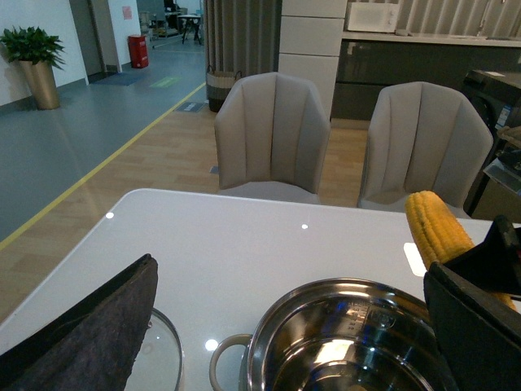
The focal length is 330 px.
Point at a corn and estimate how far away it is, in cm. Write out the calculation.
Location: (435, 231)
Endpoints: (412, 235), (453, 216)
Apparent size = √((453 − 412)² + (235 − 216)²) = 45 px
Physical size ≈ 3.8 cm
Distance = focal length × physical size / apparent size = 330 × 3.8 / 45 = 27.9 cm
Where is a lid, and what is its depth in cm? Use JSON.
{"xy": [164, 358], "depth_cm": 44.9}
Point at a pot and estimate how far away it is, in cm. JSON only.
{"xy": [342, 293], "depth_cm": 37.9}
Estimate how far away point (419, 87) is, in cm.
127.7
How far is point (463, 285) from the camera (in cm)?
8.6
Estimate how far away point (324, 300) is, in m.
0.378
